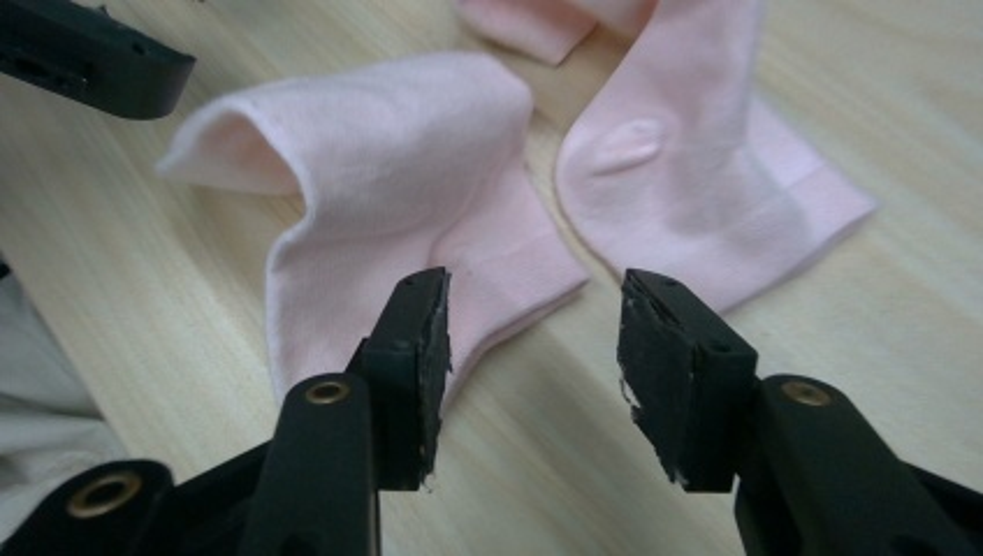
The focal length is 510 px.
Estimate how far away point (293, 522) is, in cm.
4.7
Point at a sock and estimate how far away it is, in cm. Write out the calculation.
Position in the image: (680, 209)
Endpoints: (631, 52), (763, 289)
Size in pixels = √((763 - 631)² + (289 - 52)²) = 271 px
Actual size ≈ 7.4 cm
Distance from the camera = focal length × actual size / size in pixels = 510 × 7.4 / 271 = 13.9 cm
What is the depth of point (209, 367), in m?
0.145
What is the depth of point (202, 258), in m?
0.156
